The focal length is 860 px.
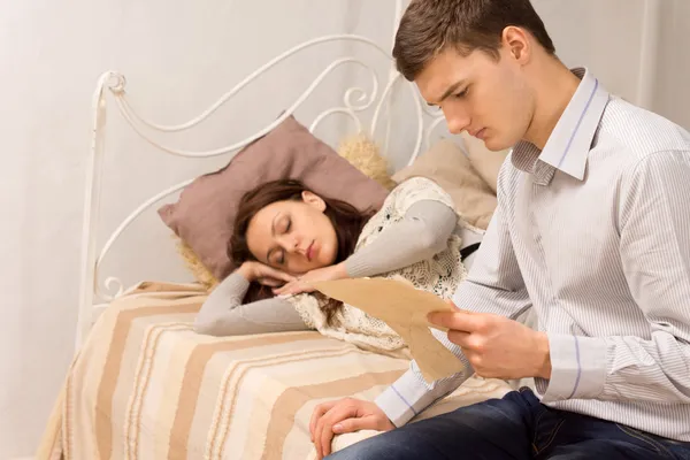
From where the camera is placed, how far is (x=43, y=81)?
2207mm

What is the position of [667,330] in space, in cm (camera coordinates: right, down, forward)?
(38, 12, 100)

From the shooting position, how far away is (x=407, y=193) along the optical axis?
2.03 meters

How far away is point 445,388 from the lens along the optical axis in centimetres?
128

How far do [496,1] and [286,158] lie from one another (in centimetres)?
118

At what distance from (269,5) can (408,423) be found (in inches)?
62.1

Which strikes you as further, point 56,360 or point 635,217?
point 56,360

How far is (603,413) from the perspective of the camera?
3.67ft

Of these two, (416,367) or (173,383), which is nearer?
(416,367)

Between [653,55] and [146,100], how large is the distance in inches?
69.4

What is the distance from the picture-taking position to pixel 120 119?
7.61 feet

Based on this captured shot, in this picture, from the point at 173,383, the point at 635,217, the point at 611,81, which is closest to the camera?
the point at 635,217

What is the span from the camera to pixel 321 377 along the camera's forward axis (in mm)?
1567

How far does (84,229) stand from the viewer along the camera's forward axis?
7.06ft

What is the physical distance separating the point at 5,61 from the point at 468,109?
1.46 metres

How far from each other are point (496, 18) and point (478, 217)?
0.98 m

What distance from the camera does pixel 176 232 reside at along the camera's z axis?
2.23 meters

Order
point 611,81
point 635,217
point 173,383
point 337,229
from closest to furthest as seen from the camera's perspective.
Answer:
point 635,217 → point 173,383 → point 337,229 → point 611,81

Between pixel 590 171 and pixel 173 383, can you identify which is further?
pixel 173 383

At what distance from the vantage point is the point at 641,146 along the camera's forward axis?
104cm

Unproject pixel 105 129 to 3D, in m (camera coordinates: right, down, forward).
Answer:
(-0.63, -0.26, 2.25)

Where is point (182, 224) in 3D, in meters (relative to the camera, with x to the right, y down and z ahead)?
(-0.42, -0.01, 2.19)

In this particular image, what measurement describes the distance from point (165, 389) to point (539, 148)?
0.97 m
